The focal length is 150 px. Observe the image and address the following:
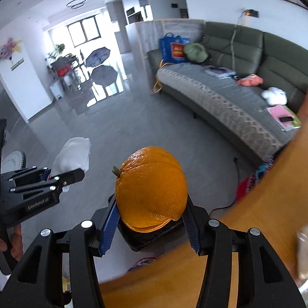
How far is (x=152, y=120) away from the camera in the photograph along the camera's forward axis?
1.444 metres

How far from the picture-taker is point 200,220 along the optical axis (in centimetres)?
7.9

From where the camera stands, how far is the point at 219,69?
41.74 inches

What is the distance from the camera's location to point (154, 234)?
0.717 m

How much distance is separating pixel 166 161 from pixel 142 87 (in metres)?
1.954

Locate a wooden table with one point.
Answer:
[280, 189]

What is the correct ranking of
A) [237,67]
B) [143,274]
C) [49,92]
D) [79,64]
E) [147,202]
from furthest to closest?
[79,64] > [49,92] > [237,67] > [143,274] > [147,202]

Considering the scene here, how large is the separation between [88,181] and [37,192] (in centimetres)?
107.7

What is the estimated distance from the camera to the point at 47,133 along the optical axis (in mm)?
1766

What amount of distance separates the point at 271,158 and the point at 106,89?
2.558m

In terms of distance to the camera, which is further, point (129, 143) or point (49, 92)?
point (49, 92)

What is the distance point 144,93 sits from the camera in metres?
1.855

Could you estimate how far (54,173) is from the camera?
6.61 inches

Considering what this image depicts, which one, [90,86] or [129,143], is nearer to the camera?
[129,143]

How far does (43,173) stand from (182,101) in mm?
1306

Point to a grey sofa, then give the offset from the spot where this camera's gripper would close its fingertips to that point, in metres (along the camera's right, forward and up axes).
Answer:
(233,94), offset (0.540, 0.695, 0.448)

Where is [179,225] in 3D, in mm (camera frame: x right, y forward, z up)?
(116, 586, -318)

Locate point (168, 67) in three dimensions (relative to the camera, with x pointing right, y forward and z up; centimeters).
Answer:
(14.9, 128.4, 87.8)

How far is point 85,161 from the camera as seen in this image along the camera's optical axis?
190mm

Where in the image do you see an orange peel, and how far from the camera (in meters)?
(151,187), 0.090 meters
